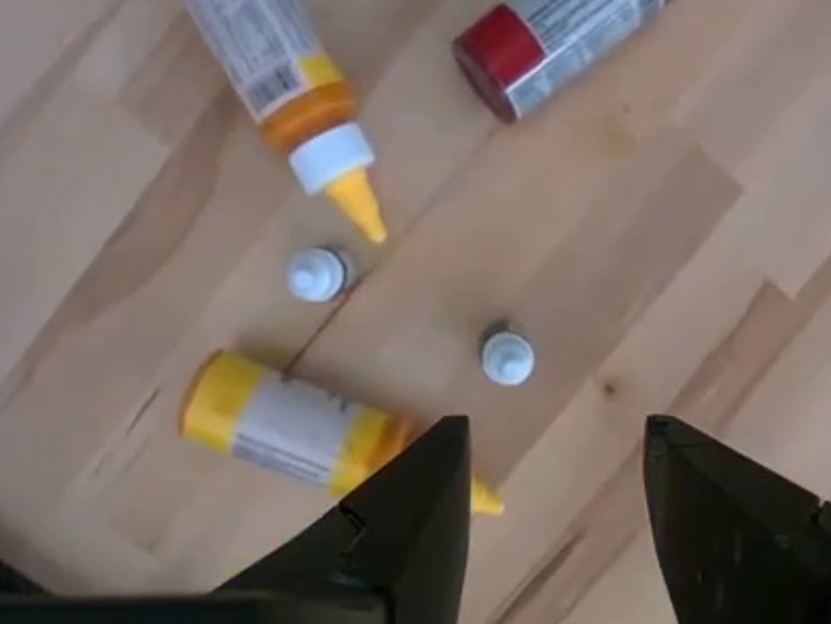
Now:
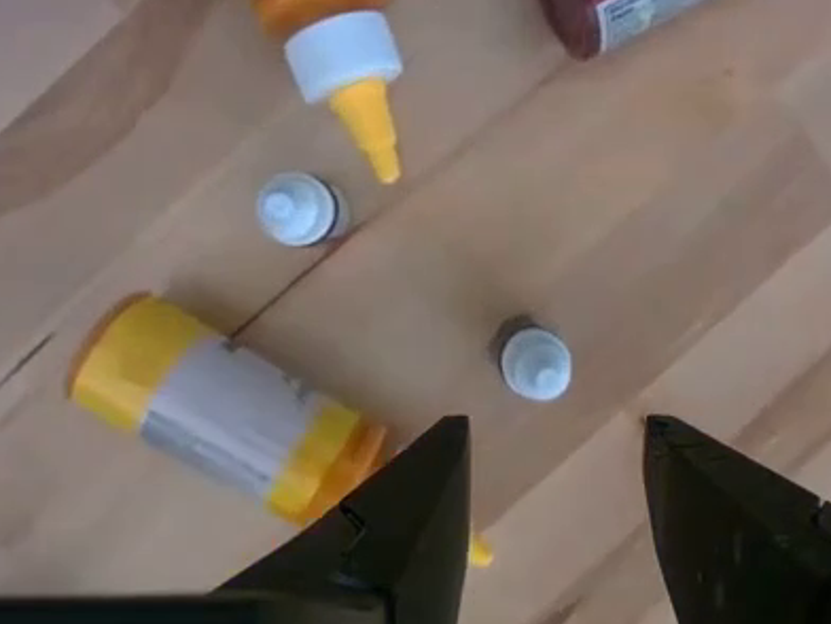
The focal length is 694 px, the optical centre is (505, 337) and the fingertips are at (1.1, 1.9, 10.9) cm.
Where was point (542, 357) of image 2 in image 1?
[507, 354]
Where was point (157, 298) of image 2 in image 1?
[229, 351]
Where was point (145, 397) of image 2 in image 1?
[231, 425]
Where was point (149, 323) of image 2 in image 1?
[227, 372]
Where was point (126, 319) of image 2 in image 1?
[212, 371]
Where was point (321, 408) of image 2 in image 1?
[359, 414]
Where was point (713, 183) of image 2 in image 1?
[629, 196]
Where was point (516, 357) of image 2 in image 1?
[490, 357]
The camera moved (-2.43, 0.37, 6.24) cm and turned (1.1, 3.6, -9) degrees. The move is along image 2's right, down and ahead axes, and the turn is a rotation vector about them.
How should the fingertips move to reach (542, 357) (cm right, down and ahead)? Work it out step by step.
Same point in image 1: (507, 354)
Lens distortion: small
Corrected for the turn = (507, 354) rotated by (-1.1, -3.6, 9) degrees = (460, 364)
Shift in x = 460 - 542 = -82 px
Pixels from centre = 460 - 505 = -45 px
Depth = (focal length * move right - pixels from centre * move ahead) / shift = (694 * (-2.43) - (-45) * 6.24) / (-82) = (-1686.42 - (-280.8)) / (-82) = -1405.62 / (-82) = 17.1 cm
Right of the camera = (x - centre x) * depth / focal length = (542 - 505) * 17.1 / 694 = 0.9 cm
Down from the camera = (y - centre y) * depth / focal length = (357 - 337) * 17.1 / 694 = 0.5 cm
Offset = (right, down, depth) - fingertips = (0.9, 0.5, 17.1) - (1.1, 1.9, 10.9) = (-0.2, -1.4, 6.2) cm
Between the fingers? no
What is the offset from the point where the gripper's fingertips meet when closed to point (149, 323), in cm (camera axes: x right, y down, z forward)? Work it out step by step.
Same point in image 1: (227, 372)
Lens distortion: small
Corrected for the turn = (227, 372) rotated by (-1.1, -3.6, 9) degrees = (172, 338)
Shift in x = 172 - 149 = 23 px
Pixels from centre = 172 - 505 = -333 px
Depth = (focal length * move right - pixels from centre * move ahead) / shift = (694 * (-2.43) - (-333) * 6.24) / 23 = (-1686.42 - (-2077.92)) / 23 = 391.5 / 23 = 17.0 cm
Right of the camera = (x - centre x) * depth / focal length = (149 - 505) * 17.0 / 694 = -8.7 cm
Down from the camera = (y - centre y) * depth / focal length = (323 - 337) * 17.0 / 694 = -0.3 cm
Offset = (right, down, depth) - fingertips = (-8.7, -0.3, 17.0) - (1.1, 1.9, 10.9) = (-9.8, -2.2, 6.1) cm
Between the fingers? no
